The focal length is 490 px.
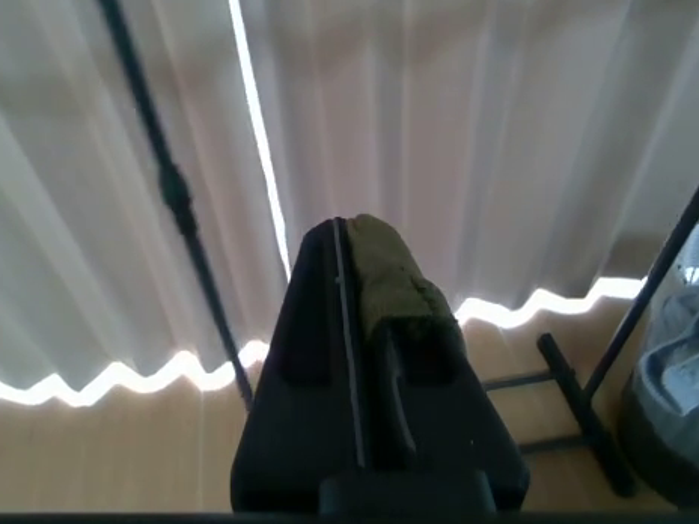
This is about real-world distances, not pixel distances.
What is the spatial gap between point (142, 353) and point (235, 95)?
2.214 ft

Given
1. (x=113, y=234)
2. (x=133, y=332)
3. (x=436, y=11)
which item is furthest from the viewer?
(x=133, y=332)

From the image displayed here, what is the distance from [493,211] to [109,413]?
95.9 cm

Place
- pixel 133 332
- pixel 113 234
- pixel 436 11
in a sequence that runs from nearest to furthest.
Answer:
pixel 436 11, pixel 113 234, pixel 133 332

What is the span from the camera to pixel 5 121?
0.657 metres

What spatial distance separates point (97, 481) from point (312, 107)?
0.879 m

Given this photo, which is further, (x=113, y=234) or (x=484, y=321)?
(x=484, y=321)

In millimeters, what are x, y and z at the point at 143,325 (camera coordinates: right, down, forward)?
(-451, 140, 1036)

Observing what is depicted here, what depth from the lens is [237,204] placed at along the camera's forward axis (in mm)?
857

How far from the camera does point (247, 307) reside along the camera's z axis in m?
1.065

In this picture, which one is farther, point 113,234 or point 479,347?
point 479,347

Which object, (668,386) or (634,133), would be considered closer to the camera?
(668,386)

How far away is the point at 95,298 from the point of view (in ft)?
3.124

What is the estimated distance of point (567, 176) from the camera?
3.085 feet

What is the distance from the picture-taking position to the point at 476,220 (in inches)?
38.99

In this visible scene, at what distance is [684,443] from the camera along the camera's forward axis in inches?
32.86

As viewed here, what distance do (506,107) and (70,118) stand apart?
69.1cm

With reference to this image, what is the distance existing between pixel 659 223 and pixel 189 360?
109.8cm

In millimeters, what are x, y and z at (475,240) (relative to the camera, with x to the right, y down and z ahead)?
(257, -45, 1030)

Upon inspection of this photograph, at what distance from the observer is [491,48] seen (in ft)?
2.397

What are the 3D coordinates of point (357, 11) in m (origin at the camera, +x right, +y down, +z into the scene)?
(0.010, -0.341, 0.660)

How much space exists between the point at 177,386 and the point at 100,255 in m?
0.405

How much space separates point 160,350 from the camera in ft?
3.632
